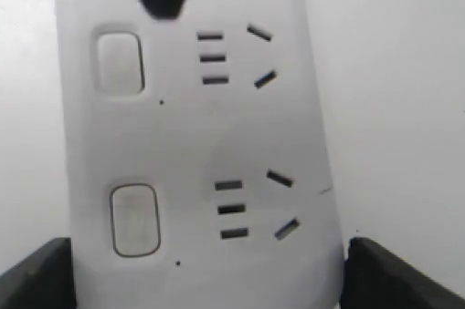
Are my fingertips within 3 centimetres of the strip near <193, 135>? no
